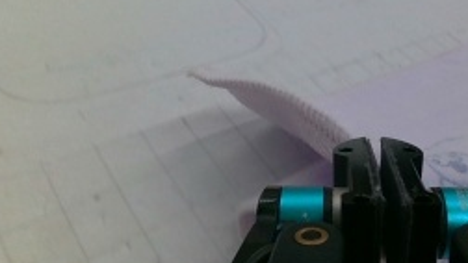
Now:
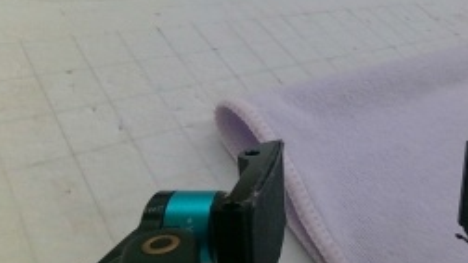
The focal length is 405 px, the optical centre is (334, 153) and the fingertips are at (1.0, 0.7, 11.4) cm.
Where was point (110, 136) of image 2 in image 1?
out of view
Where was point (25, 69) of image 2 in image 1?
[50, 203]
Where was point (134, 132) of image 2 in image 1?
out of view
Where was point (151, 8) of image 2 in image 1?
[173, 91]
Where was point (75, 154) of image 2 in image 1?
out of view
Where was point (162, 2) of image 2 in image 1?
[183, 81]
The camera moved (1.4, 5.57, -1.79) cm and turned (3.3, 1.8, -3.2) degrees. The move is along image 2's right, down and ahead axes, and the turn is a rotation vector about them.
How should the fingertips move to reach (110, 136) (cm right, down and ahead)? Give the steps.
In image 1: out of view, so can't triangulate
Estimated depth ≈ 15.3 cm
Right of the camera = (x - centre x) × depth / focal length = (110 - 334) × 15.3 / 405 = -8.5 cm
Down from the camera = (y - centre y) × depth / focal length = (136 - 153) × 15.3 / 405 = -0.6 cm
Offset = (right, down, depth) - fingertips = (-8.5, -0.6, 15.3) - (1.0, 0.7, 11.4) = (-9.5, -1.3, 3.9) cm
Is that point where the fingertips would close? no
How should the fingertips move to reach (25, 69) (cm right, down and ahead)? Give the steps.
In image 1: (50, 203)
Lens distortion: small
With the camera's turn undone = (50, 203) rotated by (-3.3, -1.8, 3.2) degrees = (25, 211)
Parallax in y = 211 - 69 = 142 px
Pixels from centre = 211 - 153 = 58 px
Depth = (focal length × move down - pixels from centre × move ahead) / parallax = (405 × 5.57 - 58 × (-1.79)) / 142 = (2255.85 - (-103.82)) / 142 = 2359.67 / 142 = 16.6 cm
Right of the camera ≈ -12.9 cm
Down from the camera ≈ -3.5 cm
Offset = (right, down, depth) - fingertips = (-12.9, -3.5, 16.6) - (1.0, 0.7, 11.4) = (-13.9, -4.2, 5.2) cm
Is that point where the fingertips would close? no
